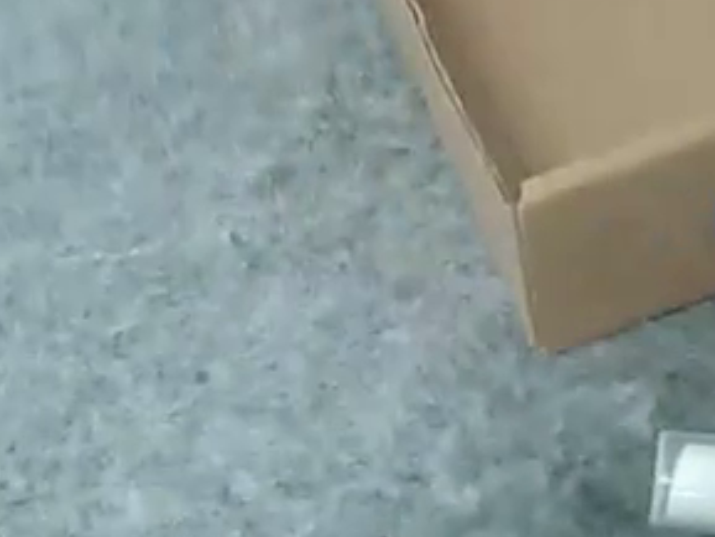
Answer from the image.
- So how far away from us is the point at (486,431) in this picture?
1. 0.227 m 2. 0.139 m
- 1
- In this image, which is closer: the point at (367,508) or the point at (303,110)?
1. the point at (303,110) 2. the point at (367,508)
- 2
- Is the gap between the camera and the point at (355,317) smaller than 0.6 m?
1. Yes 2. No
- 1
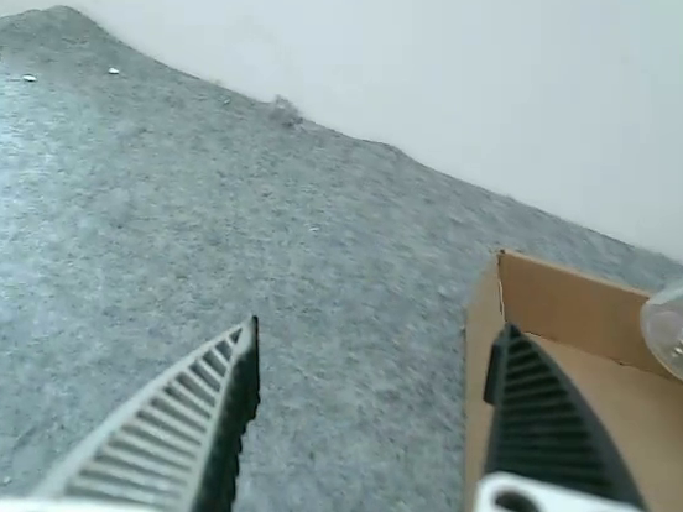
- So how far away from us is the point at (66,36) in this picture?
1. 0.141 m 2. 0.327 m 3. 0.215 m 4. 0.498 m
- 4
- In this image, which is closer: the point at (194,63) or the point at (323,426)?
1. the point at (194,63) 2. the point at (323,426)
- 2
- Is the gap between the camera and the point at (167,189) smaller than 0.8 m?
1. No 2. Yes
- 2
